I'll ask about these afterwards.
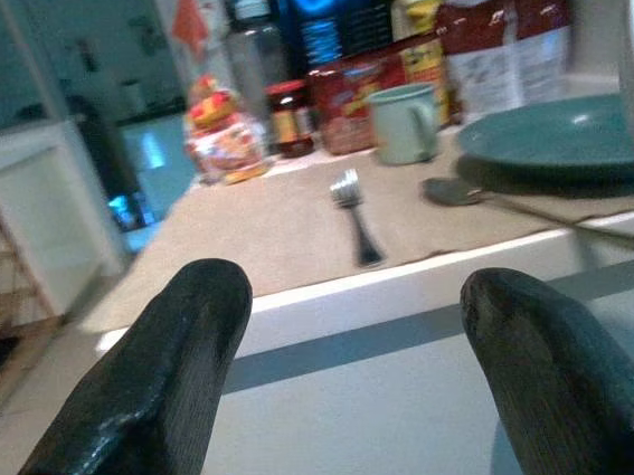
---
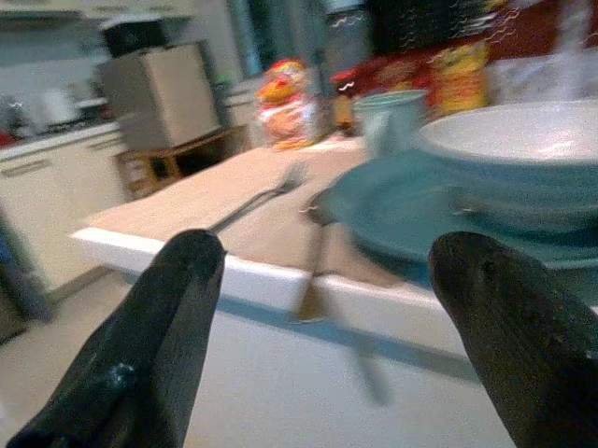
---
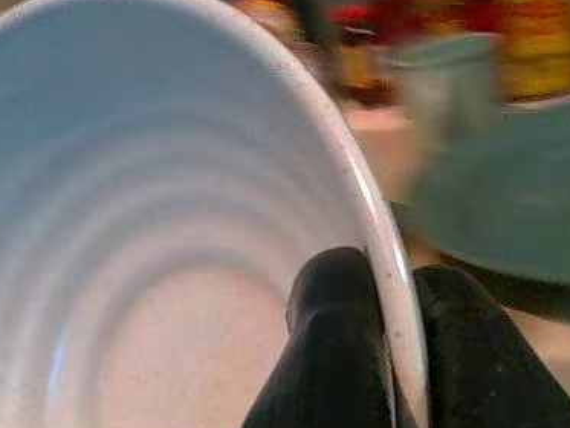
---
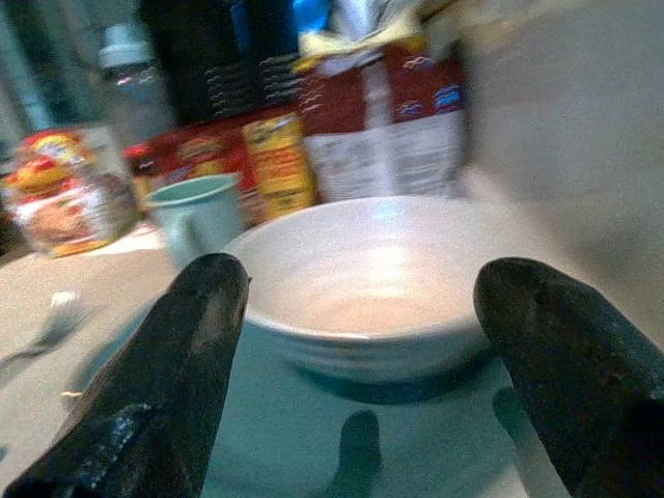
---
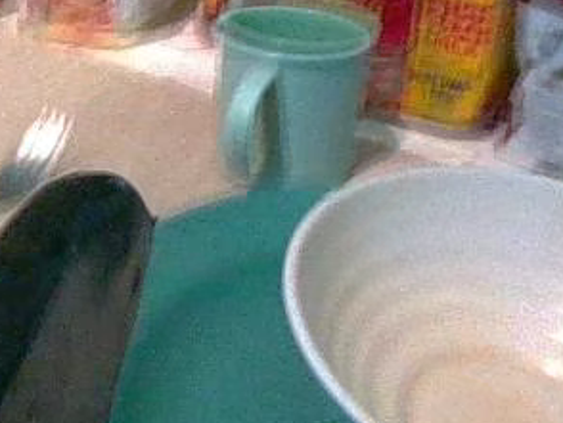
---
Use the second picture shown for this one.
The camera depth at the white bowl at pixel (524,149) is two hundred ninety millimetres.
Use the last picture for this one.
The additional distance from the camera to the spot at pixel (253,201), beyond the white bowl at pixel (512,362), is fifty-four millimetres.
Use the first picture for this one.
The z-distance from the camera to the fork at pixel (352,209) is four hundred thirty-nine millimetres.
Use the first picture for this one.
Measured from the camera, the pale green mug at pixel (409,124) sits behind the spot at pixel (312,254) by one hundred thirty-four millimetres.
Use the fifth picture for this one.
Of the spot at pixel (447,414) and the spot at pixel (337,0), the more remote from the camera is the spot at pixel (337,0).
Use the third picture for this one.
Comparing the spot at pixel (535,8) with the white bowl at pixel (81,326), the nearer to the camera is the white bowl at pixel (81,326).
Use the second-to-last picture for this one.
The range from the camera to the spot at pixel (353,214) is two hundred seventy-six millimetres.
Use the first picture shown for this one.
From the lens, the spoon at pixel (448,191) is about four hundred five millimetres away.
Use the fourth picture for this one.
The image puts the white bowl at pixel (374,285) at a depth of two hundred sixty millimetres.
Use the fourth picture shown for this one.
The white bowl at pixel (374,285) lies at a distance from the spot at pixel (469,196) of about one hundred ninety-four millimetres.
